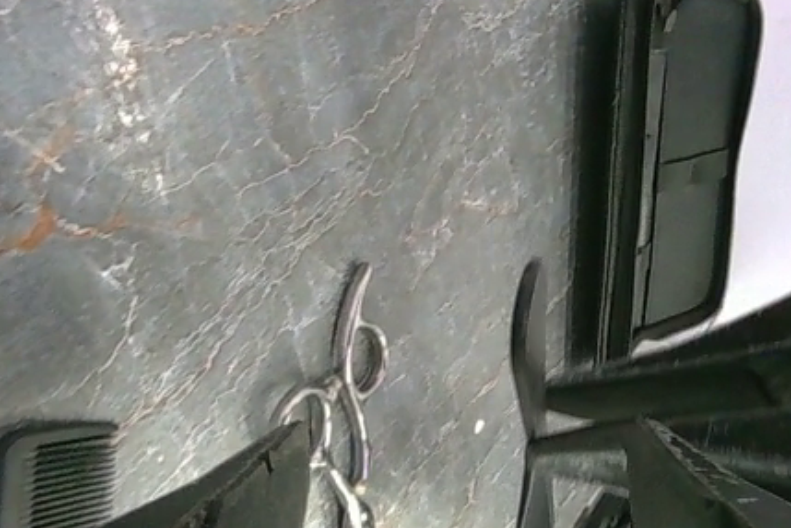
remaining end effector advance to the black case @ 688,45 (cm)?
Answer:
33.6 centimetres
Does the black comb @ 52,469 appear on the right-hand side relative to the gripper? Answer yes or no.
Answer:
no
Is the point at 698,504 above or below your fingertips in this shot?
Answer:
below
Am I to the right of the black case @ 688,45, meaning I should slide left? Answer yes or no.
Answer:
no
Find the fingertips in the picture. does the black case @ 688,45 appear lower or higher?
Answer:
higher
